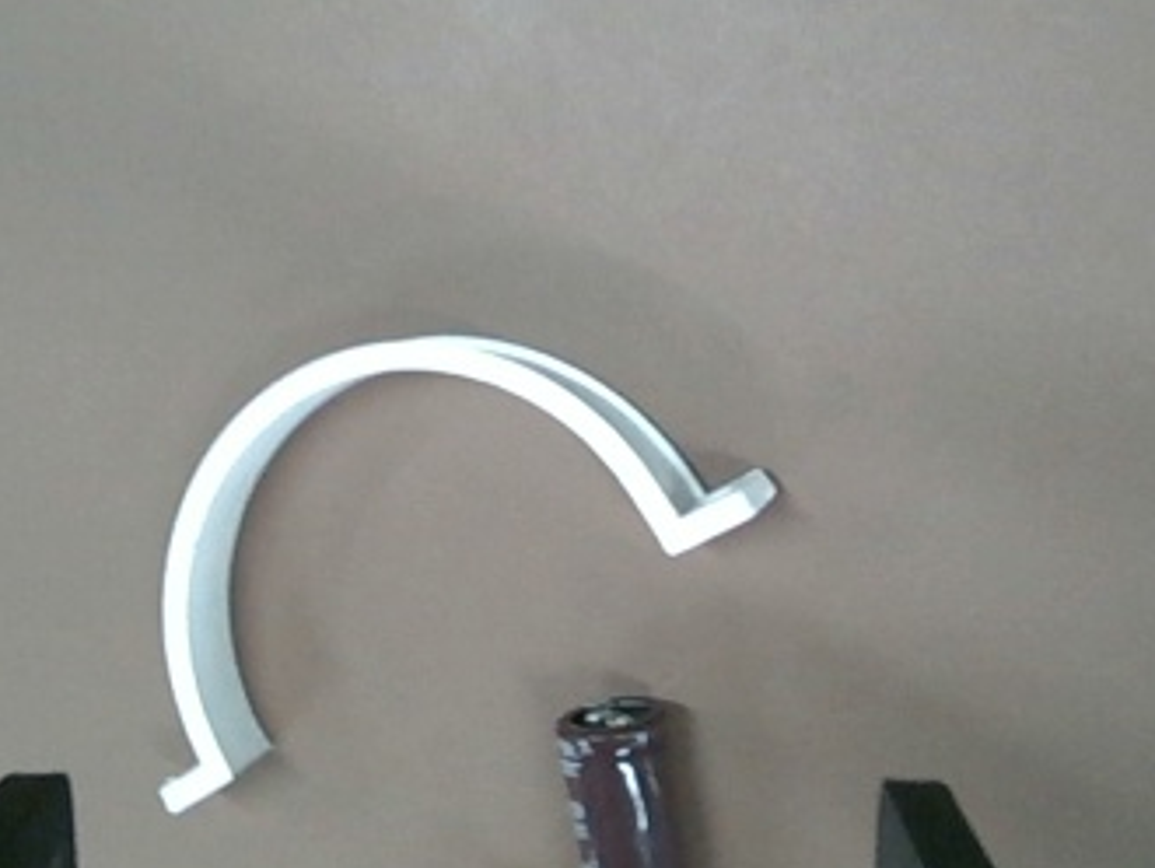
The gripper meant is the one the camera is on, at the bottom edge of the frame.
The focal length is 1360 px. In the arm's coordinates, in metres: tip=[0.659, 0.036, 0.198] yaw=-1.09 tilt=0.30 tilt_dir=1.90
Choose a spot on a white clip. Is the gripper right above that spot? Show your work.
White clip: at (684, 516)
Going straight down, the gripper lands at: (750, 540)
Gap right in the picture ≈ -0.013 m
Gap up in the picture ≈ 0.010 m
Picture right, in the arm's axes = (cos(yaw), sin(yaw)) = (cos(-1.09), sin(-1.09)) = (0.462, -0.887)
Picture up, in the arm's axes = (-sin(yaw), cos(yaw)) = (0.887, 0.462)
Move = gap right × picture right + gap up × picture up = -0.013 × (0.462, -0.887) + 0.010 × (0.887, 0.462) = (0.003, 0.016) m
Goal = tip + move = (0.659, 0.036) + (0.003, 0.016) = (0.662, 0.052) m
Length of the move = √(0.003² + 0.016²) = 0.016 m
Lined up (within 0.02 m)? 0.016 < 0.02, so yes
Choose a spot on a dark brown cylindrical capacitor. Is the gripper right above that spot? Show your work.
Dark brown cylindrical capacitor: at (614, 743)
Going straight down, the gripper lands at: (750, 540)
Gap right in the picture ≈ -0.032 m
Gap up in the picture ≈ -0.050 m
Picture right, in the arm's axes = (cos(yaw), sin(yaw)) = (cos(-1.09), sin(-1.09)) = (0.462, -0.887)
Picture up, in the arm's axes = (-sin(yaw), cos(yaw)) = (0.887, 0.462)
Move = gap right × picture right + gap up × picture up = -0.032 × (0.462, -0.887) + (-0.050) × (0.887, 0.462) = (-0.059, 0.005) m
Goal = tip + move = (0.659, 0.036) + (-0.059, 0.005) = (0.600, 0.041) m
Length of the move = √((-0.059)² + 0.005²) = 0.059 m
Lined up (within 0.02 m)? 0.059 ≥ 0.02, so no
